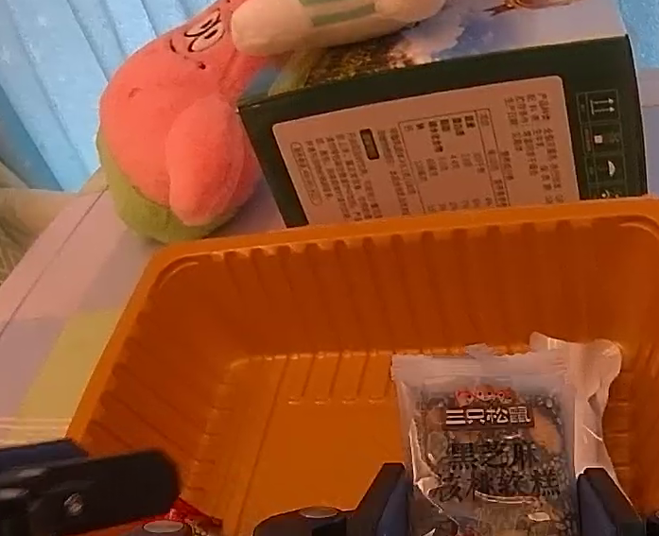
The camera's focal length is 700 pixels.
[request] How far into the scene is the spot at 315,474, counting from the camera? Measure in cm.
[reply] The spot at 315,474 sits 32.1 centimetres from the camera.
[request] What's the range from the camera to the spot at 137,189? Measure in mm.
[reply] Relative to the camera, the spot at 137,189 sits at a depth of 483 millimetres.
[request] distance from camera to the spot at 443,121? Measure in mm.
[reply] The spot at 443,121 lies at roughly 343 millimetres from the camera.
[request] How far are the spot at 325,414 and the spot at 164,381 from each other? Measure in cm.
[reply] Going straight from the spot at 325,414 to the spot at 164,381 covers 8.5 centimetres.
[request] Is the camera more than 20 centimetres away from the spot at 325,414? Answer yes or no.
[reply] Yes.
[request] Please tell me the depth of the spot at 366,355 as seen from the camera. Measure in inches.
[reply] In camera coordinates, the spot at 366,355 has a depth of 14.3 inches.
